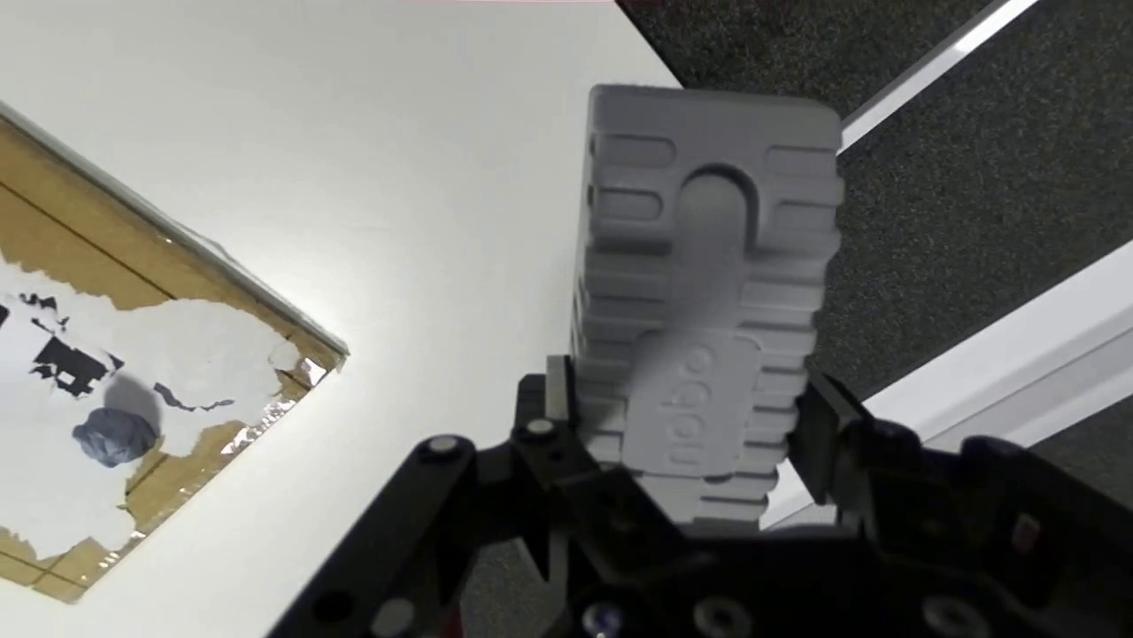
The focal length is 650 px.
Query: What is the maximum extent of the grey ribbed board eraser?
Options: 17.6 cm | 10.1 cm | 30.8 cm | 5.8 cm
Result: 10.1 cm
Query: Before the grasp: does the grey ribbed board eraser fit within a 3 cm grip aperture?
Options: No | Yes
Result: No
Query: Tell me how far into the scene the grey ribbed board eraser sits, measured from the camera.
Options: 8.1 cm | 13.9 cm
Result: 13.9 cm
